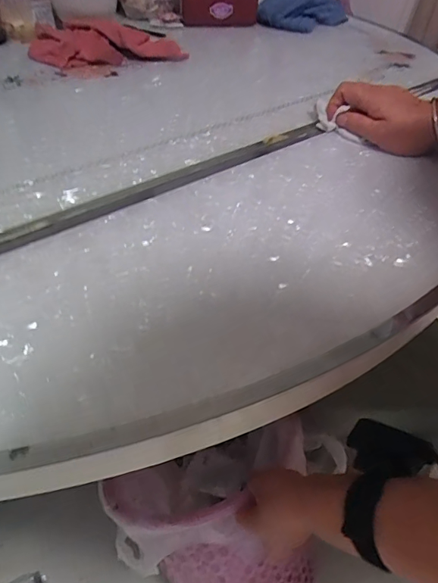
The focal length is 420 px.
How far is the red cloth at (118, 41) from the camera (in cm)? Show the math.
Endpoints: (28, 54), (179, 45)
True size: about 23.4 cm
Apparent size = sqrt((179 - 28)^2 + (54 - 45)^2) = 151 px
Depth = focal length * true size / apparent size = 420 * 23.4 / 151 = 65.1 cm
